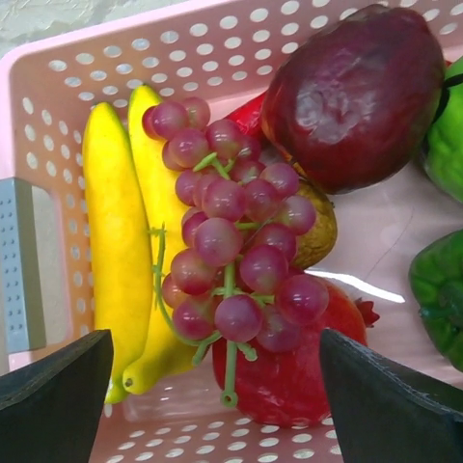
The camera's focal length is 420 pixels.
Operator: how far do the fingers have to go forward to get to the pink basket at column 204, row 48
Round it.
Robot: 6 in
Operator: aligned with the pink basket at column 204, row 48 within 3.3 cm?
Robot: no
